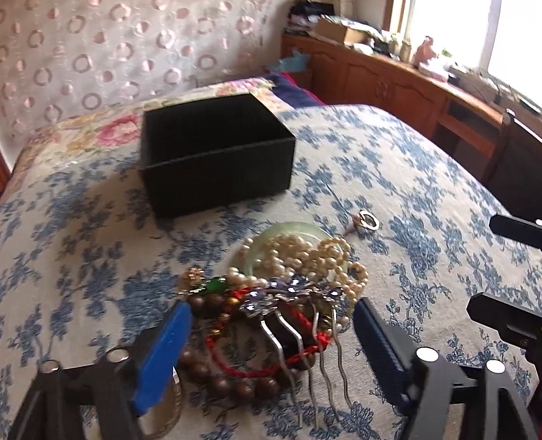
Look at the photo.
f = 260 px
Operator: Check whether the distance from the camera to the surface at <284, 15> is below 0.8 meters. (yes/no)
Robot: no
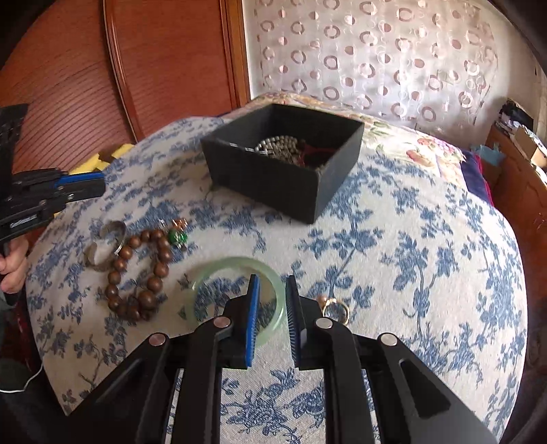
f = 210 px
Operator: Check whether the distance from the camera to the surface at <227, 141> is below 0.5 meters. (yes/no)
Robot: yes
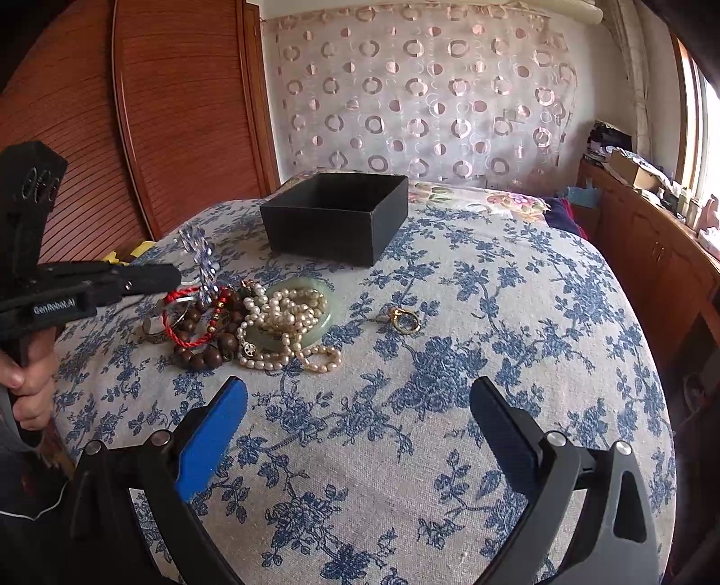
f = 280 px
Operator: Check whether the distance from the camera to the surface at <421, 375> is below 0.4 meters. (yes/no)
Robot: yes
